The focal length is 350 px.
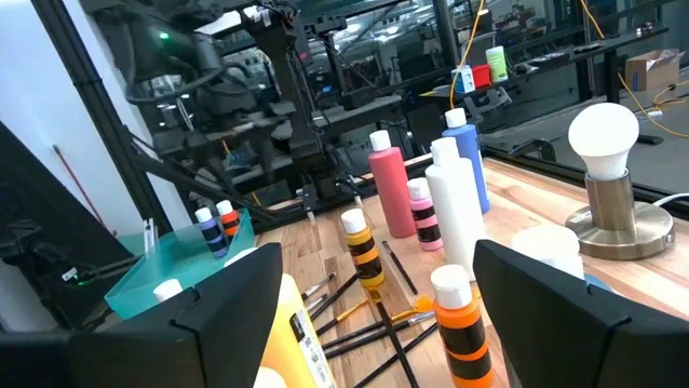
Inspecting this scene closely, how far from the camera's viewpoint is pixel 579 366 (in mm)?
64

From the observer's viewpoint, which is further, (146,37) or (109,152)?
(109,152)

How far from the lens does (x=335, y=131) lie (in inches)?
45.46

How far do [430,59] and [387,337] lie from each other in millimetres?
3378

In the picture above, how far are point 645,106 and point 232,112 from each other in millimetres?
4058

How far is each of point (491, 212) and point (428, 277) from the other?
0.180 metres

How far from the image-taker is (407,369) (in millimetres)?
306

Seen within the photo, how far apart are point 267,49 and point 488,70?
2.014 m

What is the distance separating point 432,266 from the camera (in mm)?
451

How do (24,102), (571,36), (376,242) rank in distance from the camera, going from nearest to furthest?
(376,242), (24,102), (571,36)

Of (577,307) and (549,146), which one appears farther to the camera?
(549,146)

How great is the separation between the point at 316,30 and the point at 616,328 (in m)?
1.494

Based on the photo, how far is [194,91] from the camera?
434 mm

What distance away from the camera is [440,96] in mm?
2451

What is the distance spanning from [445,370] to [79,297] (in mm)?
816

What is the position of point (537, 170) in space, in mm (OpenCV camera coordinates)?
(353, -43, 628)

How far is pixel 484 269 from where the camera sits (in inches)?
3.86

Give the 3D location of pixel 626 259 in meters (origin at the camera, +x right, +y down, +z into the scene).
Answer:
(0.291, 0.068, 0.349)

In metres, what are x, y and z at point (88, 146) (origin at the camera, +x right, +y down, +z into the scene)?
(-2.259, -0.418, 3.101)

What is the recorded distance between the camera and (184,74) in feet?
1.404

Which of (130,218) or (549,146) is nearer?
(549,146)

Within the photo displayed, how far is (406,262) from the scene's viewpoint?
0.479 metres

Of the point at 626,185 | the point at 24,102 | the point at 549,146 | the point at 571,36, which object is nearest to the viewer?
the point at 626,185
